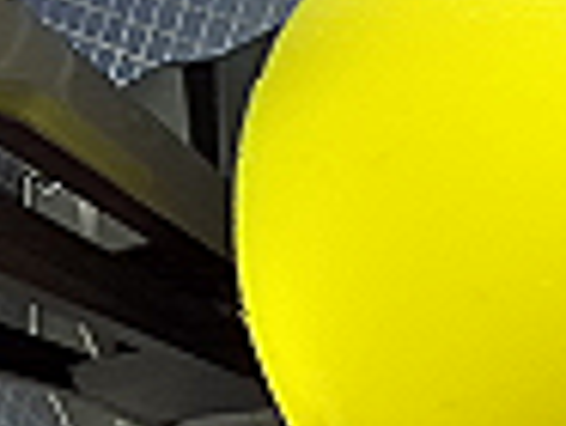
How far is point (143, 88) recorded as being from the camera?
536 mm

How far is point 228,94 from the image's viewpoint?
0.536 m

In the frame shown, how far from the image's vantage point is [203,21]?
86.1 centimetres

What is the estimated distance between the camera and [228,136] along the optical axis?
1.704 ft

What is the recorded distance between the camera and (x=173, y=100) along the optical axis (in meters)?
0.514

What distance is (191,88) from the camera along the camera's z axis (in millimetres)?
520

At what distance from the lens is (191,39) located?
87.2 centimetres
